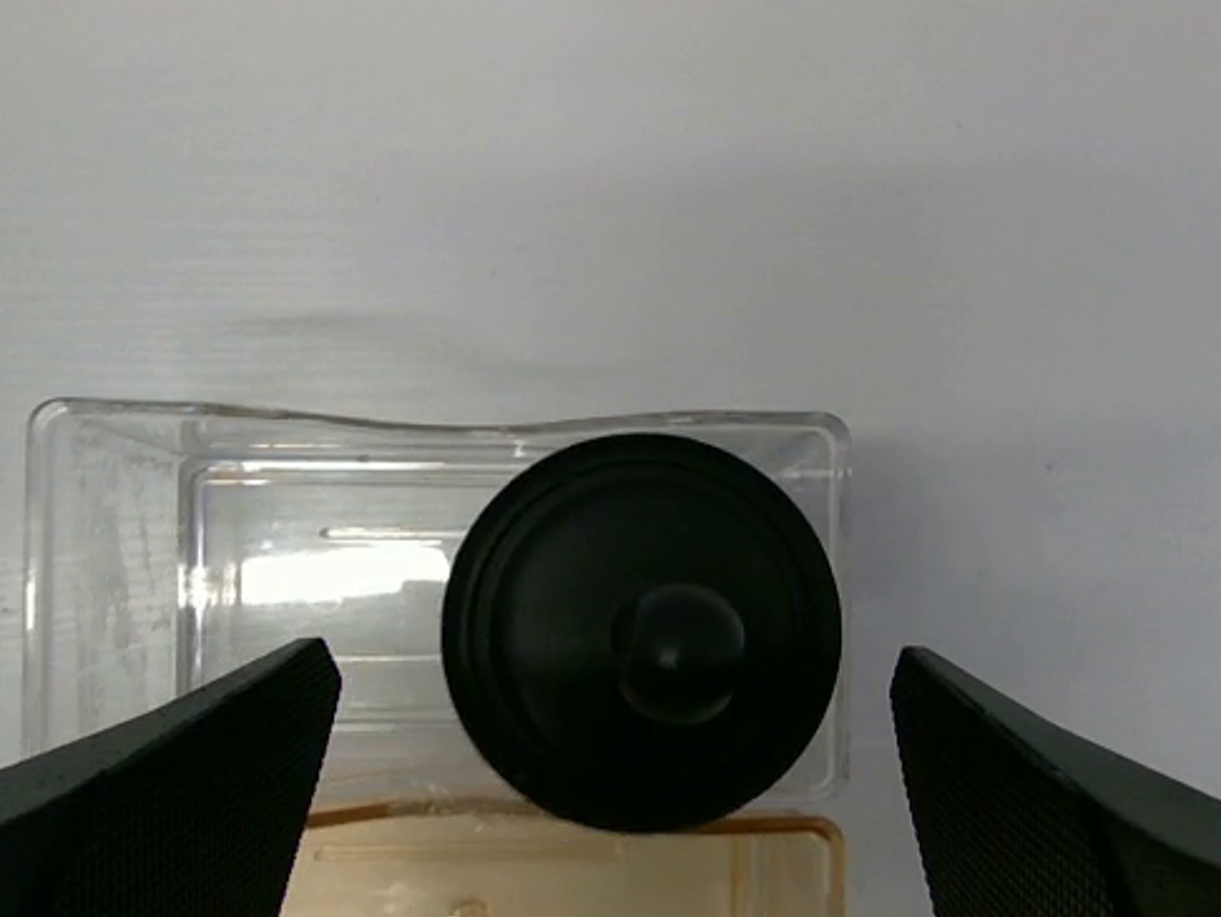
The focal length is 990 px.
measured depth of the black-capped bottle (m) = 0.110
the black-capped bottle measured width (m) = 0.058
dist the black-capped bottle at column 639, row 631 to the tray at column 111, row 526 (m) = 0.188
